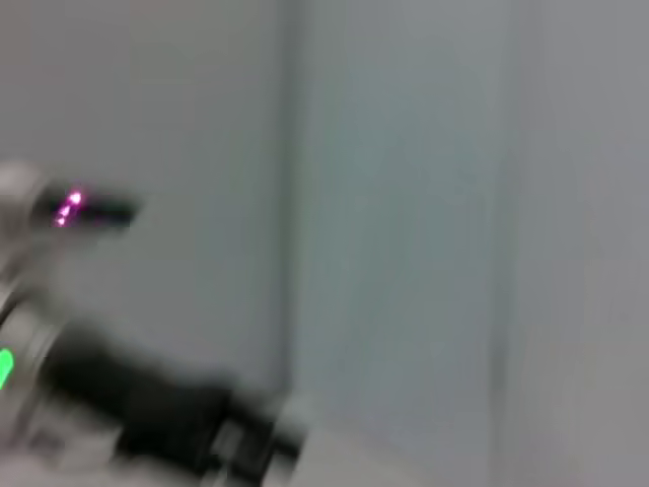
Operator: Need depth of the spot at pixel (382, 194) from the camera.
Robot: 0.764 meters.
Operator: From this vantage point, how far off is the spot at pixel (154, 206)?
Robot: 0.776 meters.
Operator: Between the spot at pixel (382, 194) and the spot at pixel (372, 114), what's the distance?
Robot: 0.101 meters.
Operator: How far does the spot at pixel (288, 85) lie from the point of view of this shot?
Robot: 0.841 meters.
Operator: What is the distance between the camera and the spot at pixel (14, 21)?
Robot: 0.673 meters.
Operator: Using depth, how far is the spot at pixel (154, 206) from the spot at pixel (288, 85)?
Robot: 0.244 meters.
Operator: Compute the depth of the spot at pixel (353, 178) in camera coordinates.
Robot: 0.792 meters.
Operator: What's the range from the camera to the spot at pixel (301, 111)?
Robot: 0.837 meters.
